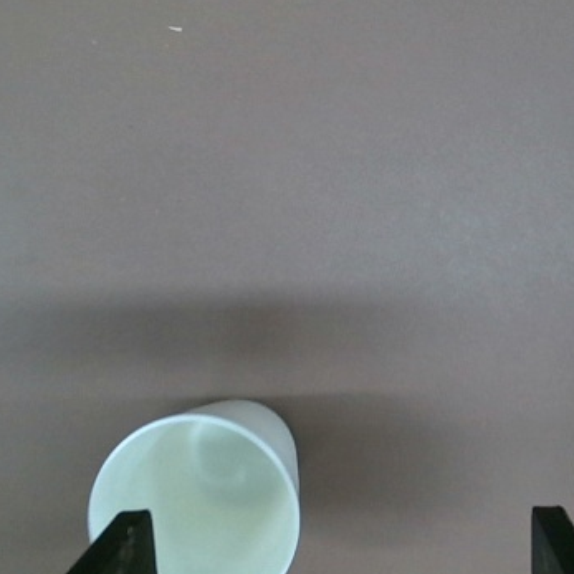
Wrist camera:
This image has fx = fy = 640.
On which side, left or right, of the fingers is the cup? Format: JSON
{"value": "left"}

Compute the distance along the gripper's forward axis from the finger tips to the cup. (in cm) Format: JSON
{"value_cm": 14}

